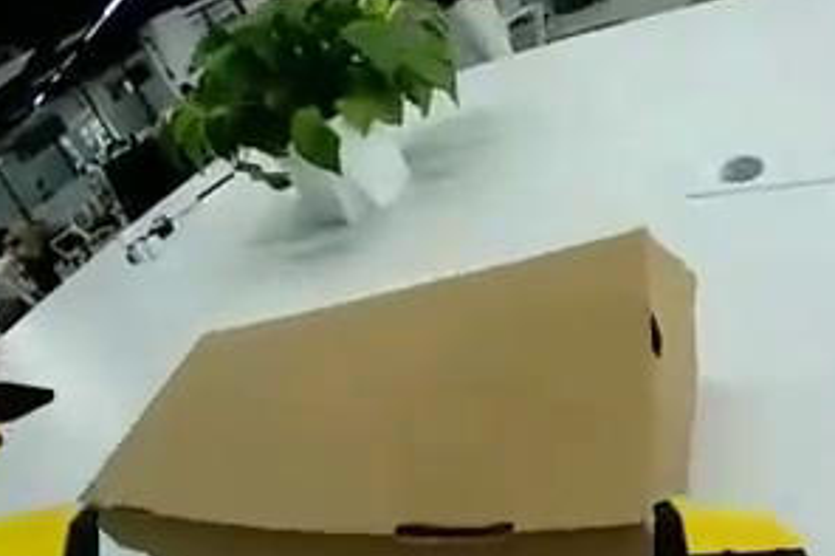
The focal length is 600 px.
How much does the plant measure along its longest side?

Probably 0.347 m.

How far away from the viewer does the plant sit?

Maybe 0.617 m.

